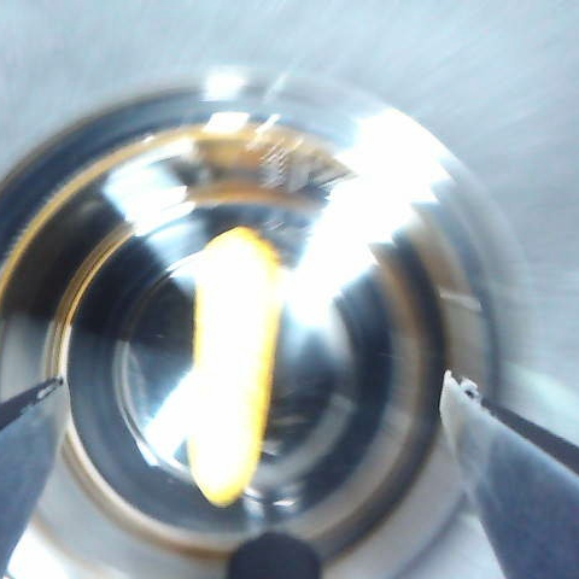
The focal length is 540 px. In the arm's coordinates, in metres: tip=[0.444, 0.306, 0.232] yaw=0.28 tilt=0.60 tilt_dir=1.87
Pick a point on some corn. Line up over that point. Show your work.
Corn: pixel (233, 362)
Where the gripper would land: (265, 404)
Error right in the image ≈ -0.015 m
Error up in the image ≈ 0.019 m
Image right, in the arm's axes = (cos(yaw), sin(yaw)) = (cos(0.28), sin(0.28)) = (0.961, 0.276)
Image up, in the arm's axes = (-sin(yaw), cos(yaw)) = (-0.276, 0.961)
Move = error right * image right + error up * image up = -0.015 * (0.961, 0.276) + 0.019 * (-0.276, 0.961) = (-0.020, 0.014) m
Goal = tip + move = (0.444, 0.306) + (-0.020, 0.014) = (0.424, 0.320) m
Distance to move = sqrt((-0.020)^2 + 0.014^2) = 0.024 m
Lined up before moving (within 0.02 m)? 0.024 >= 0.02, so no
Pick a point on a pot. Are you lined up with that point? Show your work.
Pot: pixel (335, 320)
Where the gripper would land: (265, 404)
Error right in the image ≈ 0.040 m
Error up in the image ≈ 0.049 m
Image right, in the arm's axes = (cos(yaw), sin(yaw)) = (cos(0.28), sin(0.28)) = (0.961, 0.276)
Image up, in the arm's axes = (-sin(yaw), cos(yaw)) = (-0.276, 0.961)
Move = error right * image right + error up * image up = 0.040 * (0.961, 0.276) + 0.049 * (-0.276, 0.961) = (0.025, 0.058) m
Goal = tip + move = (0.444, 0.306) + (0.025, 0.058) = (0.469, 0.364) m
Distance to move = sqrt(0.025^2 + 0.058^2) = 0.063 m
Lined up (within 0.02 m)? 0.063 >= 0.02, so no
